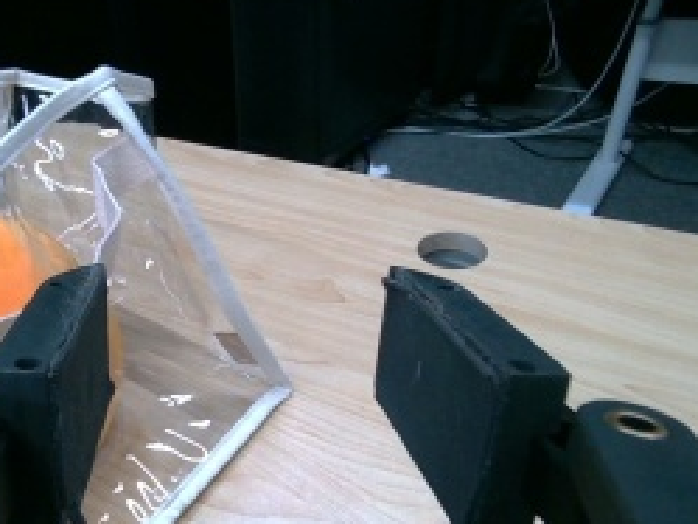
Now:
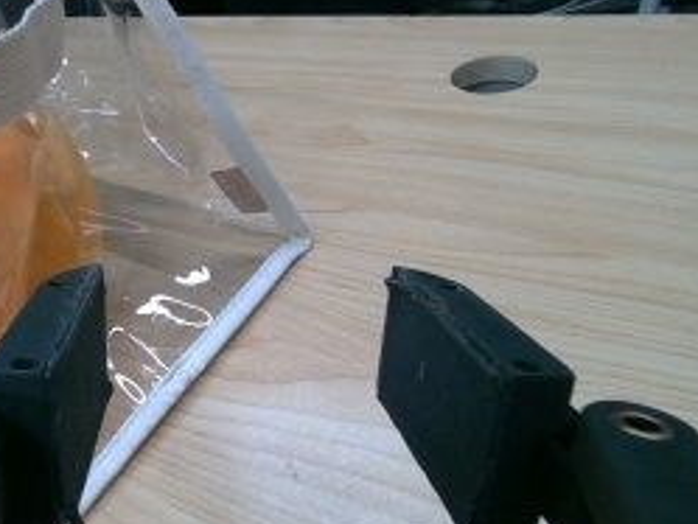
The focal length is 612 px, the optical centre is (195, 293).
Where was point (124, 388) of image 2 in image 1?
[131, 509]
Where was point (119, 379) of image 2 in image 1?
[128, 501]
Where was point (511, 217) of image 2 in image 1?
hidden
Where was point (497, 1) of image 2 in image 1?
[480, 114]
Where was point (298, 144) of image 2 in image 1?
[287, 293]
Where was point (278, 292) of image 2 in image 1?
[260, 433]
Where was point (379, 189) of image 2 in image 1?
[350, 347]
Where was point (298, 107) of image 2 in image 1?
[289, 256]
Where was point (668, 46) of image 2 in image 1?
[590, 246]
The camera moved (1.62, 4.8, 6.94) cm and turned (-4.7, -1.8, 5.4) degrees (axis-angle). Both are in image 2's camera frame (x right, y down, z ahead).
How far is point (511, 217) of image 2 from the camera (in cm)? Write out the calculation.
In image 1: hidden, so can't triangulate
Depth by eye ~ 28.6 cm
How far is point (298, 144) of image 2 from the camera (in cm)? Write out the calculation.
In image 1: (287, 293)
Lens distortion: small
With the camera's turn undone = (287, 293) rotated by (4.7, 1.8, -5.4) degrees = (304, 233)
Disparity in y = 233 - 144 = 89 px
Pixels from centre = 233 - 293 = -60 px
Depth = (focal length * move down - pixels from centre * move ahead) / disparity = (612 * 4.8 - (-60) * 6.94) / 89 = (2937.6 - (-416.4)) / 89 = 3354 / 89 = 37.7 cm
